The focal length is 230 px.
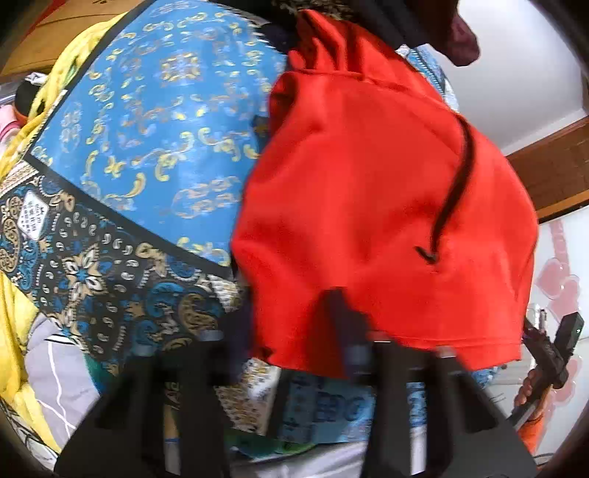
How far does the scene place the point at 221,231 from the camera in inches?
4.89

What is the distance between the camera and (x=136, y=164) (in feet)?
0.329

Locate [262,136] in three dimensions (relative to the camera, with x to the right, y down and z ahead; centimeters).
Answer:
(-2.2, -6.9, 14.3)

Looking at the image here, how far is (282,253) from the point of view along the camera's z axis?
11.5 centimetres

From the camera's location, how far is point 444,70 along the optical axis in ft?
3.151

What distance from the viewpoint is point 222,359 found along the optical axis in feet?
0.222

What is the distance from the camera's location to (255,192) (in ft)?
0.401

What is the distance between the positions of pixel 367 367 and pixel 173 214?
0.116m

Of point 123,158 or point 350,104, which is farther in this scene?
point 350,104

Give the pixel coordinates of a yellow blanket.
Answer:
[14, 316]

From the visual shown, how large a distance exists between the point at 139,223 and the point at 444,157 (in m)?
0.206

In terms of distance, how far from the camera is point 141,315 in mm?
95

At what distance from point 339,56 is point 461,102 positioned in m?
1.808

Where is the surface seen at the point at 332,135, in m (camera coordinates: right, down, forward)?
(0.024, -0.065, 0.132)

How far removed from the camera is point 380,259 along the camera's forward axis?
124mm

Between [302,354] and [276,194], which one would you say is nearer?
[302,354]

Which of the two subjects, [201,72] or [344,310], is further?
[201,72]

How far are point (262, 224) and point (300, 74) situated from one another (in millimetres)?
119
